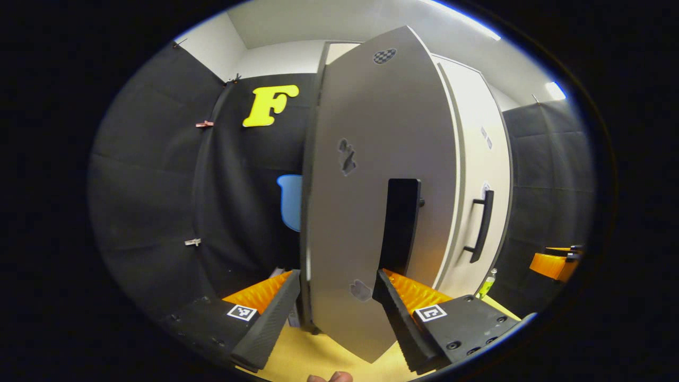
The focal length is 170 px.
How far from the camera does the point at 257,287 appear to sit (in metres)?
0.098

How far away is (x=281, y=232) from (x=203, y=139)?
2.309 ft

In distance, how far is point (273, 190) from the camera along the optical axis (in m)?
0.792

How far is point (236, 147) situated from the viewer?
0.739 m

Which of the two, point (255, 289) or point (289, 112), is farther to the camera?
point (289, 112)

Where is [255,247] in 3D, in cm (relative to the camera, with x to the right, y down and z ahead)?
(-43.3, 31.9, 77.1)

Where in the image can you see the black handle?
(400, 225)

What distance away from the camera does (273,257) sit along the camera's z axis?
0.787 meters

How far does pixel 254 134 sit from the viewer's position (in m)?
0.757

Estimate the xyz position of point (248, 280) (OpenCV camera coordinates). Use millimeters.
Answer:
(-522, 572, 757)

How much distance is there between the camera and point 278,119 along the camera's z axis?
0.776m

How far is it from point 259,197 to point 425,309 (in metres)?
0.842

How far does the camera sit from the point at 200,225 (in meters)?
0.641

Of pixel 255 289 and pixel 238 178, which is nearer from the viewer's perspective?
pixel 255 289

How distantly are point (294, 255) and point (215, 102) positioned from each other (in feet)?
3.612

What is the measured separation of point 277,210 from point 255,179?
211mm

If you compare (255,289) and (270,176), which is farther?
(270,176)

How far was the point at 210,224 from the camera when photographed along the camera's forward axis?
679 millimetres
